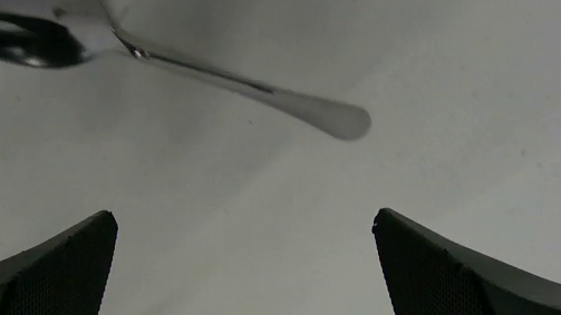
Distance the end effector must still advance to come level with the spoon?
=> 3.3 centimeters.
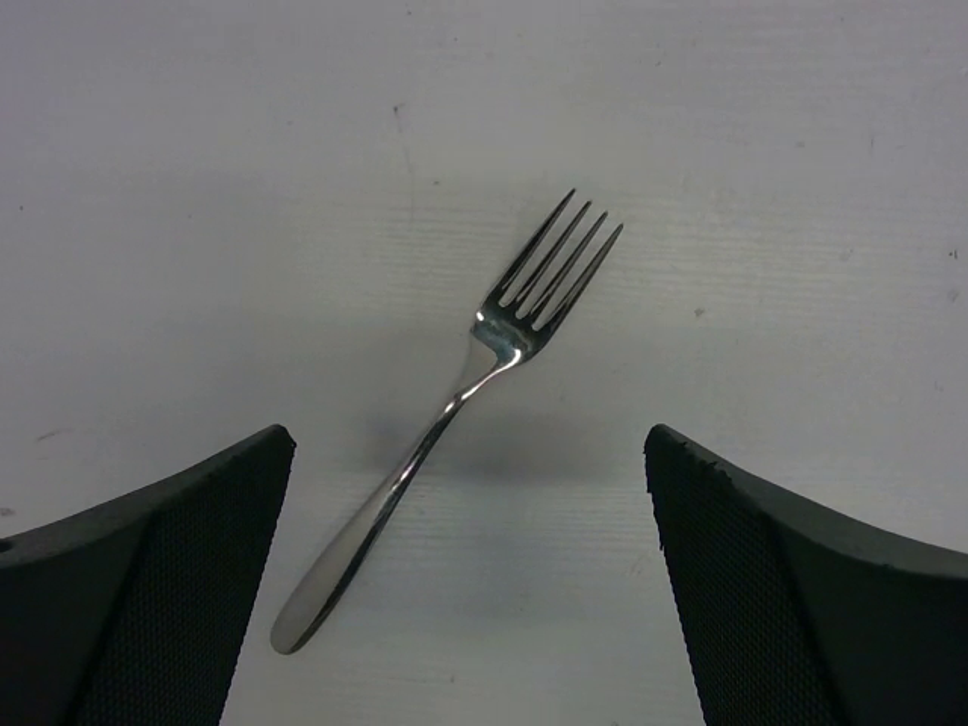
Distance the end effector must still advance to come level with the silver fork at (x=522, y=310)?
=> 6.7 centimeters.
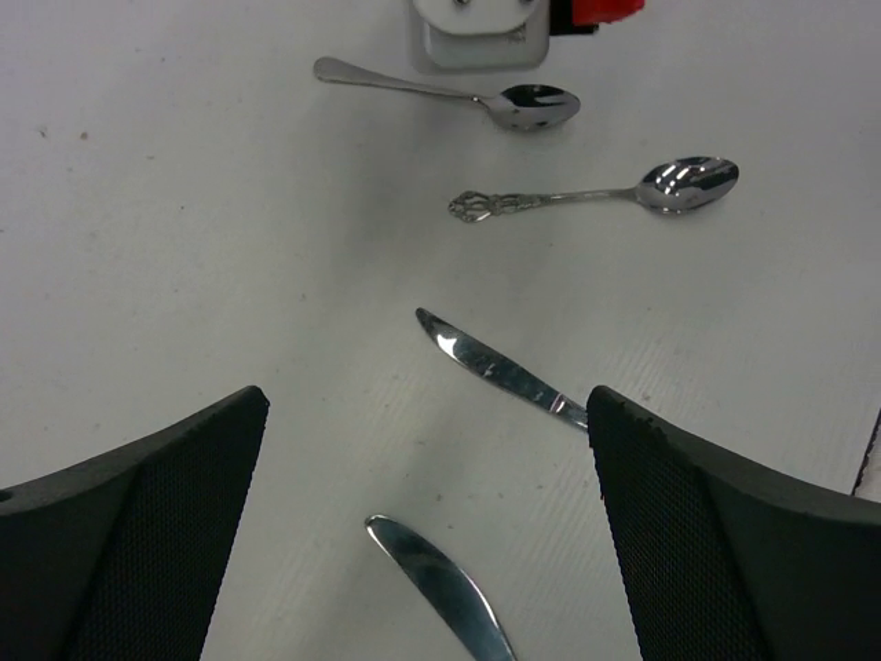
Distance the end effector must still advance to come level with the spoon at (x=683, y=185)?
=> 18.6 centimeters.
